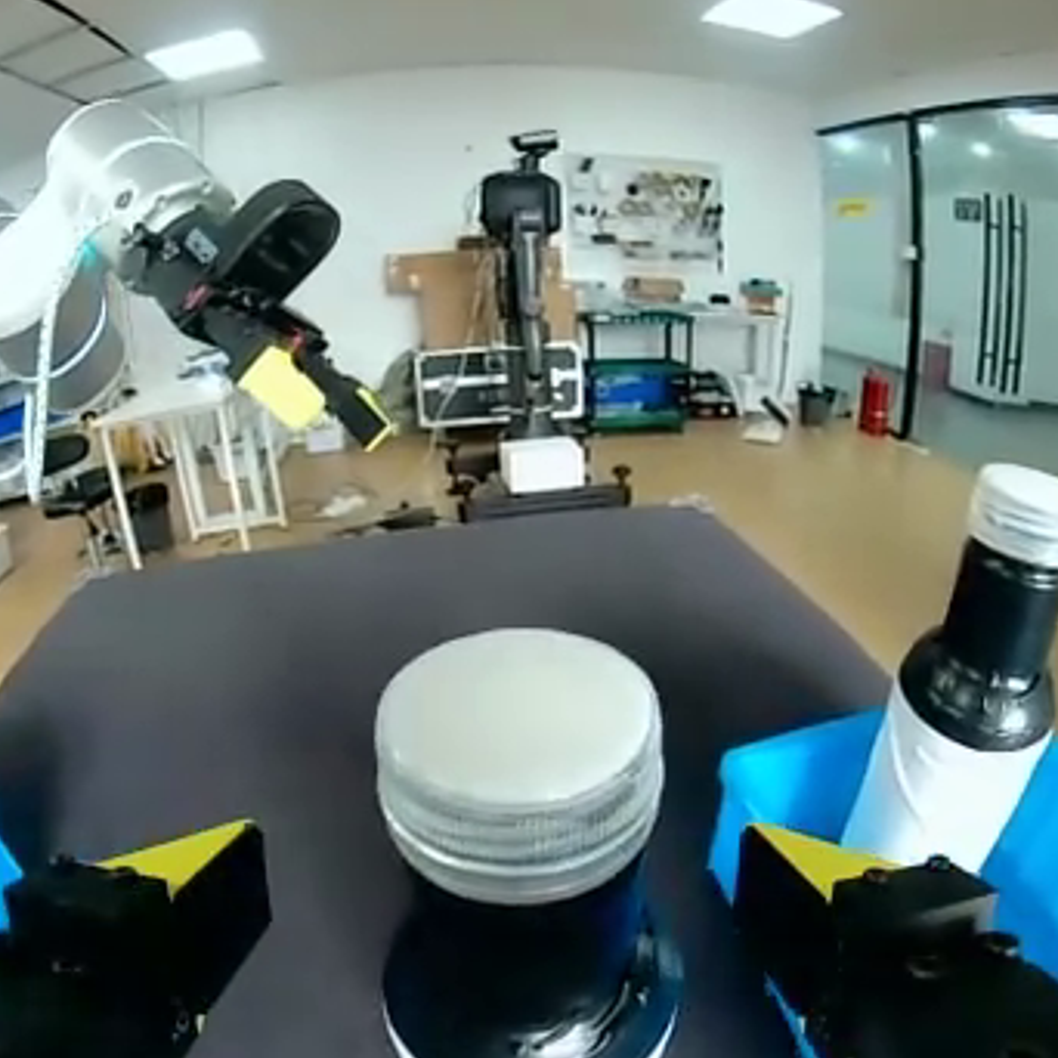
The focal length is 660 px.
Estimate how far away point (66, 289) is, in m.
0.34
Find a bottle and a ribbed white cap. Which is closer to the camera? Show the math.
Bottle: pixel (969, 725), depth ≈ 16.6 cm
Ribbed white cap: pixel (515, 734), depth ≈ 8.1 cm
Comparison: 8.1 < 16.6
Closer to the camera: ribbed white cap
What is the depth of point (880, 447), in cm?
351.6
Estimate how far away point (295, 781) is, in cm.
34.4
